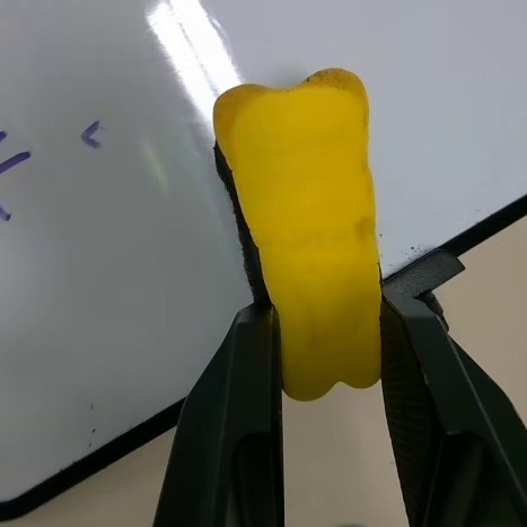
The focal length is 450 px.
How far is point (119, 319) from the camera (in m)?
0.11
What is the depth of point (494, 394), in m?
0.07
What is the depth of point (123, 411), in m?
0.11
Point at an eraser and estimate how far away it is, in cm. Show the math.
Pixel: (310, 272)
Endpoints: (285, 88), (338, 382)
Apparent span = sqrt((338 - 285)^2 + (382 - 88)^2) = 299 px
True span: about 6.1 cm
Distance = focal length * true span / apparent span = 450 * 6.1 / 299 = 9.2 cm
